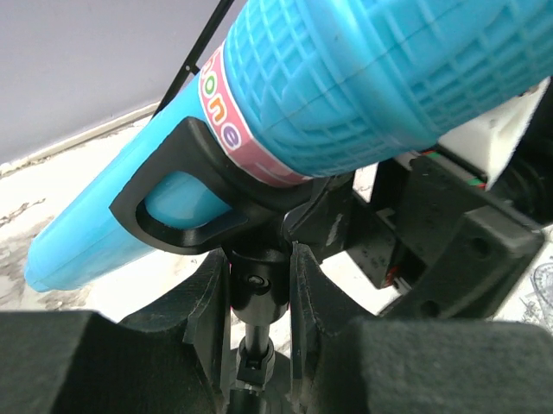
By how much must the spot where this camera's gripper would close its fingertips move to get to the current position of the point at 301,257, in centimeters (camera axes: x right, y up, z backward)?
(1.5, 0.2, 2.6)

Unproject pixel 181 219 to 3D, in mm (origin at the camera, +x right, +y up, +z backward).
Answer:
(-27, -2, -94)

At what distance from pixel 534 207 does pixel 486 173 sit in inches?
2.74

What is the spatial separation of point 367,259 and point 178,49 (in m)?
0.56

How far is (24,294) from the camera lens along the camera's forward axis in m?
0.34

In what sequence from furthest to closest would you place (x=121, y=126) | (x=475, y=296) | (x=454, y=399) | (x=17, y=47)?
(x=121, y=126)
(x=17, y=47)
(x=475, y=296)
(x=454, y=399)

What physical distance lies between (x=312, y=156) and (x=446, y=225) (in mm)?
98

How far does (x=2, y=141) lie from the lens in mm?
466

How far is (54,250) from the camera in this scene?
127mm

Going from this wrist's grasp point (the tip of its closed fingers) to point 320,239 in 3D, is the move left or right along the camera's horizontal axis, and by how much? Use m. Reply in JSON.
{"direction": "right", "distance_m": 0.032}

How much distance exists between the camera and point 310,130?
0.06m

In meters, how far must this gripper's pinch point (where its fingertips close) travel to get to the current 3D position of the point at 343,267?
0.27

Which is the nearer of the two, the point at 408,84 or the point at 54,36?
the point at 408,84

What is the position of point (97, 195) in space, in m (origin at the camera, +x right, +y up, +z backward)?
(-0.056, 0.005, -0.104)

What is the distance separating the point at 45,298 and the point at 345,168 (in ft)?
1.26

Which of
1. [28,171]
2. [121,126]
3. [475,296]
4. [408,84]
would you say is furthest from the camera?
[121,126]

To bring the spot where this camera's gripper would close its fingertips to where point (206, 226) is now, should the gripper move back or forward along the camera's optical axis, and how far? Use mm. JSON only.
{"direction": "back", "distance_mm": 53}

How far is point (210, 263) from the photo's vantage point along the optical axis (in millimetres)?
116

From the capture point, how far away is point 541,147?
6.55 inches

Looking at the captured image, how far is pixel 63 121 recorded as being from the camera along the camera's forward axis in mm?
516

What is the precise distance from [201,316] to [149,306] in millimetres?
16

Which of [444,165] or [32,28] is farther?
[32,28]

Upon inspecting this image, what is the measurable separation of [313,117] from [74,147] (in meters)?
0.56

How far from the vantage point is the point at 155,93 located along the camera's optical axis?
619mm

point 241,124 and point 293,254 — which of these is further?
point 293,254

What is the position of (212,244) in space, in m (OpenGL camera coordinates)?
(-0.019, -0.010, -0.098)

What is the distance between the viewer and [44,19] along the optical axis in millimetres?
429
